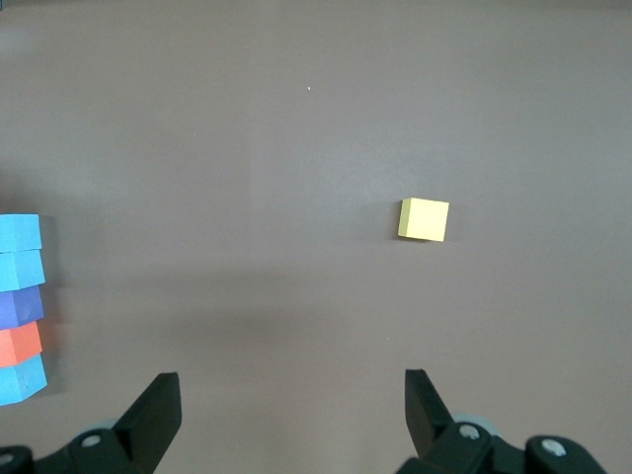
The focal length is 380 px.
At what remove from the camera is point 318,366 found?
26.47 inches

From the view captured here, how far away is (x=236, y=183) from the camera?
25.46 inches

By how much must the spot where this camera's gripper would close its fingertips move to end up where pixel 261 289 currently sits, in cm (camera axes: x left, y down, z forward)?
(8.8, 2.9, 49.7)

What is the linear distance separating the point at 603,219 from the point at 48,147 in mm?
959

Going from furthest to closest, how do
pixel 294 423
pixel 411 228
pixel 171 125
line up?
pixel 294 423
pixel 171 125
pixel 411 228

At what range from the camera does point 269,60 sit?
632 millimetres

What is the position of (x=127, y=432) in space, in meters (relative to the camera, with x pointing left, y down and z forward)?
(0.058, 0.059, 0.116)

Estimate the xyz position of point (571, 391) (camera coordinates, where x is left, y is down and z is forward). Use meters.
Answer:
(-0.456, 0.276, 0.682)

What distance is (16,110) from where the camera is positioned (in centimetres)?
63.1

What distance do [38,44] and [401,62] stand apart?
600mm

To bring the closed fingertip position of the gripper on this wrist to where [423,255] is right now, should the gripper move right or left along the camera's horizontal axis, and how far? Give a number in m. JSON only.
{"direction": "right", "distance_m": 0.192}

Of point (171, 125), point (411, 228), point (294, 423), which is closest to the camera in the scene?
point (411, 228)

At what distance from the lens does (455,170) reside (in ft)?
2.134

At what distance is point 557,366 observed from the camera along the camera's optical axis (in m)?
0.678

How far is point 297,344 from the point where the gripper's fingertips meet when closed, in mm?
521

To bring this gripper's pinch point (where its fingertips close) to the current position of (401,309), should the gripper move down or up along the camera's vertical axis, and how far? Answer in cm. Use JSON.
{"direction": "down", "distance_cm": 6.4}

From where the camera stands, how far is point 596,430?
0.688 metres

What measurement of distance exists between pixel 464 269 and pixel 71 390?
723mm

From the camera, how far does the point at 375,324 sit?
2.192 feet

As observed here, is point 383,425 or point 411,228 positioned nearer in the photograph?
point 411,228

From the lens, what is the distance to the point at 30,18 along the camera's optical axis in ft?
2.032

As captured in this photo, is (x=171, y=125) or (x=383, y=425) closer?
(x=171, y=125)

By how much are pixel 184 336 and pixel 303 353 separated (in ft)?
0.691

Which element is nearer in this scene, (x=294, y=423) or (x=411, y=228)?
(x=411, y=228)

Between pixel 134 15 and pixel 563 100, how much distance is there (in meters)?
0.731

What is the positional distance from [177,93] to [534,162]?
61.7 centimetres

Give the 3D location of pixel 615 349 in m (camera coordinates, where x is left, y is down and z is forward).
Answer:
(-0.531, 0.198, 0.677)
